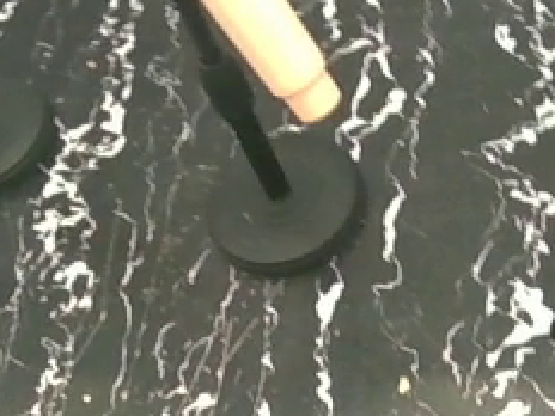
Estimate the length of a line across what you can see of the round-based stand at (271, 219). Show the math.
Real size ≈ 10.6 cm
Edges: (221, 250), (355, 168)
Size in the image = √((355 − 221)² + (250 − 168)²) = 157 px
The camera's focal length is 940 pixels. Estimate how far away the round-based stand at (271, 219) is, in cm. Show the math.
Distance = focal length × real size / size in the image = 940 × 10.6 / 157 = 63.5 cm
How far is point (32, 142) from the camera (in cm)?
72.0
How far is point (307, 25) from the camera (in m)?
0.717
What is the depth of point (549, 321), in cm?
54.9
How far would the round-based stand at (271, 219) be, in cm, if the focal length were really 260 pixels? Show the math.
Distance = focal length × real size / size in the image = 260 × 10.6 / 157 = 17.6 cm
